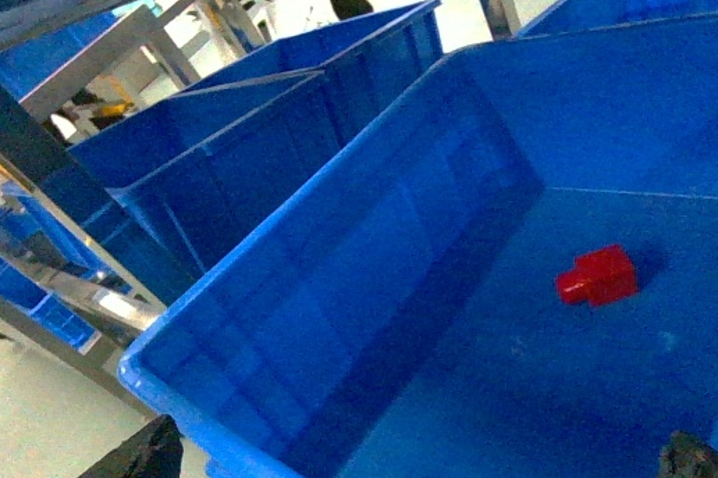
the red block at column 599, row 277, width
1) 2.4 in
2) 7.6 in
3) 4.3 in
1
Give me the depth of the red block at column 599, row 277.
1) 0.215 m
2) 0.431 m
2
